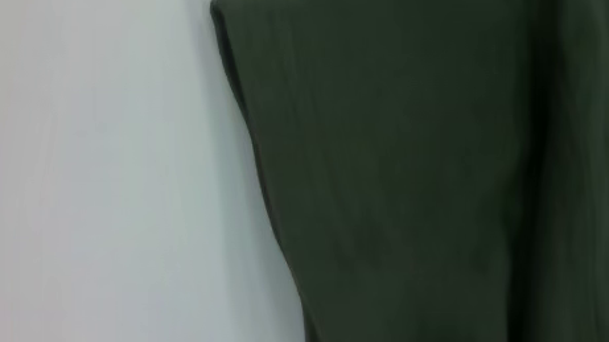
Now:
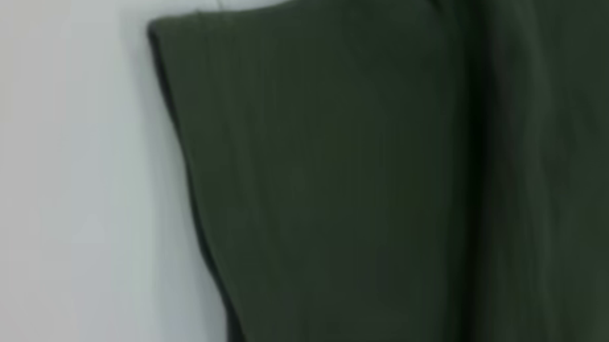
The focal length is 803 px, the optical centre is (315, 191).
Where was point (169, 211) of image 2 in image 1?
[235, 195]
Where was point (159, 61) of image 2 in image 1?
[223, 38]
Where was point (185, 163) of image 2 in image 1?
[250, 144]
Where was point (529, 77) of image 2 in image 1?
[598, 54]
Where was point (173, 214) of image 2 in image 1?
[239, 198]
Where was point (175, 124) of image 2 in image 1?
[239, 104]
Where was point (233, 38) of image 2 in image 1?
[298, 14]
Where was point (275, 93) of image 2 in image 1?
[340, 71]
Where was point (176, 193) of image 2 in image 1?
[241, 176]
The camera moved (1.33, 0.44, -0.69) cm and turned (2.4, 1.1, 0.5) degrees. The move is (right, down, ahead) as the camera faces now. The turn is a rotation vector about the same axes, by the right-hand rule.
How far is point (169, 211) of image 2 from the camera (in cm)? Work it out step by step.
Match in image 1: (235, 195)
Lens distortion: small
With the camera's turn undone = (235, 195) rotated by (-2.4, -1.1, -0.5) degrees = (219, 229)
Disparity in x = 219 - 169 = 50 px
Pixels from centre = 219 - 315 = -96 px
Depth = (focal length * move right - pixels from centre * move ahead) / disparity = (803 * 1.33 - (-96) * (-0.69)) / 50 = (1067.99 - 66.24) / 50 = 1001.75 / 50 = 20.0 cm
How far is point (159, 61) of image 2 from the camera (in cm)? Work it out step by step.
Match in image 1: (223, 38)
Lens distortion: small
With the camera's turn undone = (223, 38) rotated by (-2.4, -1.1, -0.5) degrees = (207, 73)
Disparity in x = 207 - 159 = 48 px
Pixels from centre = 207 - 315 = -108 px
Depth = (focal length * move right - pixels from centre * move ahead) / disparity = (803 * 1.33 - (-108) * (-0.69)) / 48 = (1067.99 - 74.52) / 48 = 993.47 / 48 = 20.7 cm
